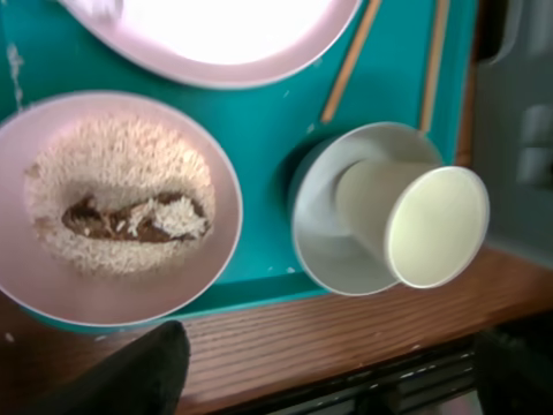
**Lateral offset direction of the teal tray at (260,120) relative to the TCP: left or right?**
left

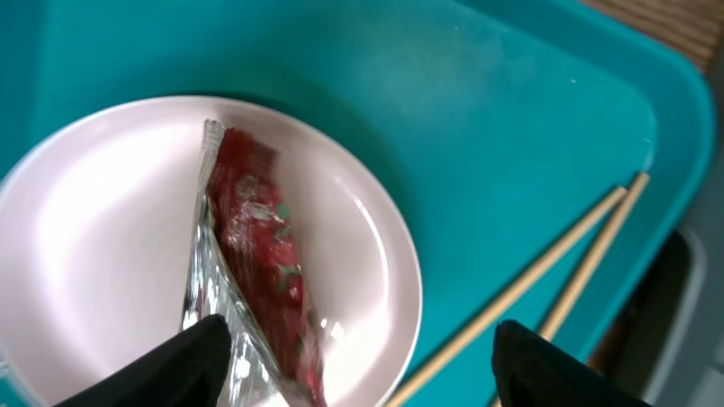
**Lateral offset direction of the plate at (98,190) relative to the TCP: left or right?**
left

